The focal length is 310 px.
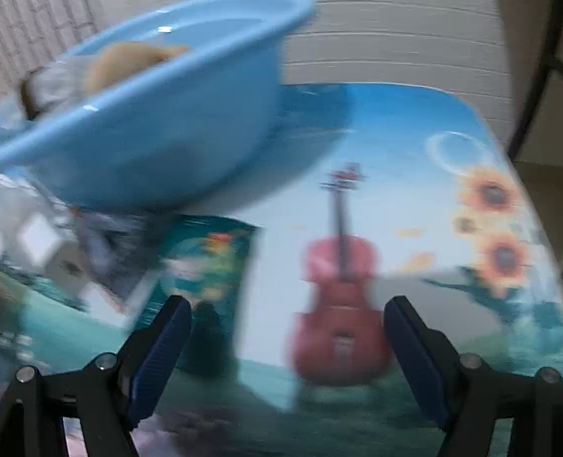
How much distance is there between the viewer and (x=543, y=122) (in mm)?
613

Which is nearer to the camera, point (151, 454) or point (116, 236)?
point (151, 454)

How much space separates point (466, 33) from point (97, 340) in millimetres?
807

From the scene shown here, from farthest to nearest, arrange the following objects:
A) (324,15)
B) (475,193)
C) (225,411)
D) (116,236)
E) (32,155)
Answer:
(324,15), (475,193), (116,236), (225,411), (32,155)

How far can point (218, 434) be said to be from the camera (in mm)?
104

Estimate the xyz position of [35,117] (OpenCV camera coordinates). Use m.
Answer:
(-0.154, -0.067, 0.136)

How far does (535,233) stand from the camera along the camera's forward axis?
0.135 meters

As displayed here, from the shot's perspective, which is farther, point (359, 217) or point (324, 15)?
point (324, 15)

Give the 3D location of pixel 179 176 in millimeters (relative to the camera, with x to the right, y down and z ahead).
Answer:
(-50, -25, 143)

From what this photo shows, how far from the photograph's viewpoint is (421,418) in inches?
3.78

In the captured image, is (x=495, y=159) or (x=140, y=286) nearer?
(x=140, y=286)

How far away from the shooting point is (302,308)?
0.136 metres

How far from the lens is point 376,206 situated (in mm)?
166

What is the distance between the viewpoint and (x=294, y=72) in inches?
26.46

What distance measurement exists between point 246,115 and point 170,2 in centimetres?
65.5

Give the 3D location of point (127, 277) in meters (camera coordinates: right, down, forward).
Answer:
(-0.077, 0.025, 0.139)

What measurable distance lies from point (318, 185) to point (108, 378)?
5.92 inches

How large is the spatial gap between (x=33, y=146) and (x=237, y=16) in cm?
21.6

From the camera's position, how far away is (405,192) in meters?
0.169

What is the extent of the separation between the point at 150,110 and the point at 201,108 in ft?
0.078

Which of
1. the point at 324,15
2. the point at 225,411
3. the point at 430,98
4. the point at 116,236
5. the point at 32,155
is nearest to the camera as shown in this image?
the point at 32,155

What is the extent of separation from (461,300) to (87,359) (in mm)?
191

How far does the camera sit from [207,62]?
89 millimetres
